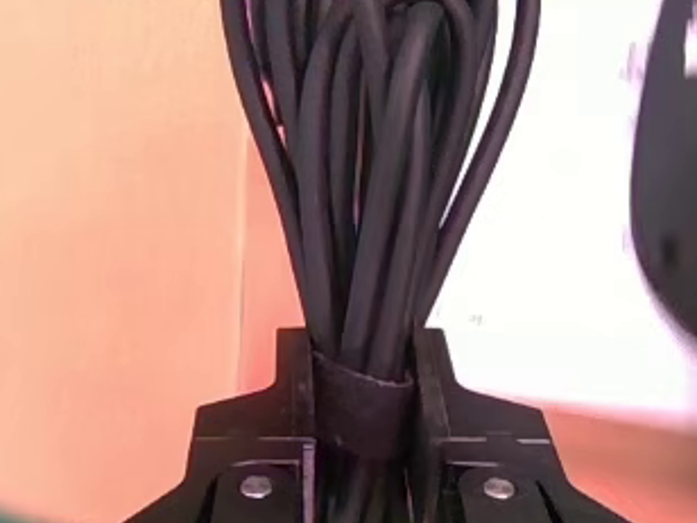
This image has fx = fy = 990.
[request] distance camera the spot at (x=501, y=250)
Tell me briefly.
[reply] Roughly 11.1 in.
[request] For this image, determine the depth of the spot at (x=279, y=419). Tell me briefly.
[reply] The spot at (x=279, y=419) sits about 5.4 in away.
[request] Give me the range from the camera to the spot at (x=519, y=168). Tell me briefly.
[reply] Estimated at 11.0 in.
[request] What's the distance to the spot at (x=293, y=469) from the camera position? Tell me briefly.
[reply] Its depth is about 4.9 in.
